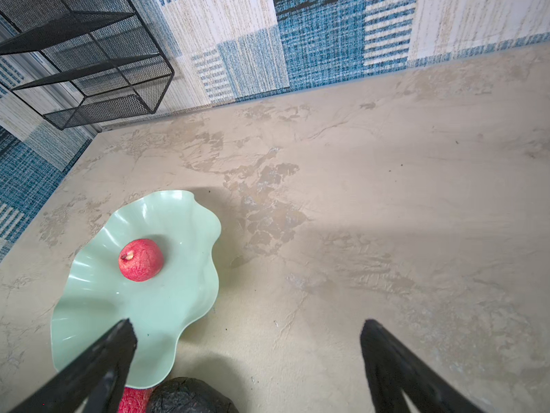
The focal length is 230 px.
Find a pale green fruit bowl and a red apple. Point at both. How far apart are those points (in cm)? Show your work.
Pale green fruit bowl: at (163, 303), depth ≈ 30.9 cm
Red apple: at (140, 257), depth ≈ 30.9 cm
Offset across the image ≈ 6.5 cm
Depth offset = 30.9 - 30.9 = 0.0 cm
Straight-line distance = √(offset across the image² + depth offset²) = √(6.5² + 0.0²) = 6.5 cm
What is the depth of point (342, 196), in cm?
30.5
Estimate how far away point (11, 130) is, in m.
0.586
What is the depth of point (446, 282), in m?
0.219
